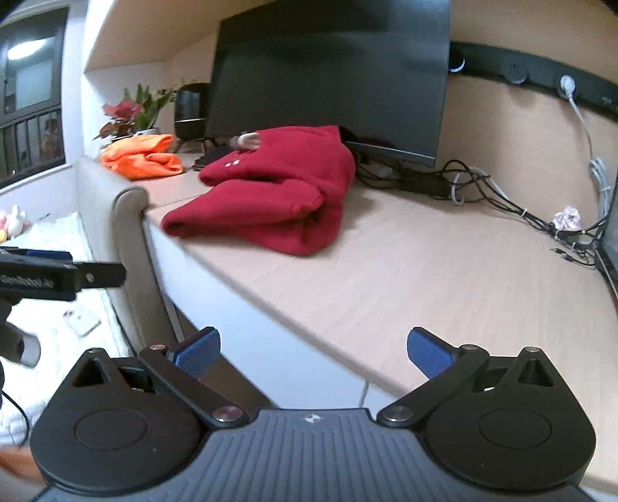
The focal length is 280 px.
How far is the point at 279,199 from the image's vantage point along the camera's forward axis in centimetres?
32.5

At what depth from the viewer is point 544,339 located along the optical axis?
0.181 meters

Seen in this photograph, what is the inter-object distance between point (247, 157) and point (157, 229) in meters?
0.186

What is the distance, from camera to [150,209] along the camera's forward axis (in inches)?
18.56

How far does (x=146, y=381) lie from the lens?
0.075 m

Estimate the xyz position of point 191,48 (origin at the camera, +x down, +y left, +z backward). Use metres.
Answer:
(-1.108, 0.584, -1.126)

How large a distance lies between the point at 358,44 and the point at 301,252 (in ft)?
1.492

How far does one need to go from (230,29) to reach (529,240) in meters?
0.966

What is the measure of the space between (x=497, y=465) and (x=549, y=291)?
0.332 metres

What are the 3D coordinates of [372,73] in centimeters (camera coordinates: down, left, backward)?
(-35.3, -12.9, -45.3)

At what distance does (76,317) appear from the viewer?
2.040 ft

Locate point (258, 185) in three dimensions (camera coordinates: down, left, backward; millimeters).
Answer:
(-92, 55, -345)

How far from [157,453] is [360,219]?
1.318 feet

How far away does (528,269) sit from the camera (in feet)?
0.977

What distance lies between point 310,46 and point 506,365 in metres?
0.681

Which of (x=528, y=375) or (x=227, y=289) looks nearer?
(x=528, y=375)

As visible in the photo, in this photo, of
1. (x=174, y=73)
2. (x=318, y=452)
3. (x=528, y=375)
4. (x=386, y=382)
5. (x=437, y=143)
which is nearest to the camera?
(x=318, y=452)

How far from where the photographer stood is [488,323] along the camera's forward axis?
205 millimetres

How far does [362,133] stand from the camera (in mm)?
499

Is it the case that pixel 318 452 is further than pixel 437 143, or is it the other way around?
pixel 437 143

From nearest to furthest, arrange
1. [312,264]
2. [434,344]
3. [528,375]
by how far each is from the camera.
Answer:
[528,375]
[434,344]
[312,264]

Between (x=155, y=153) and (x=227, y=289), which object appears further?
(x=155, y=153)

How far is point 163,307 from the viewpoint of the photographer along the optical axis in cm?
57.4
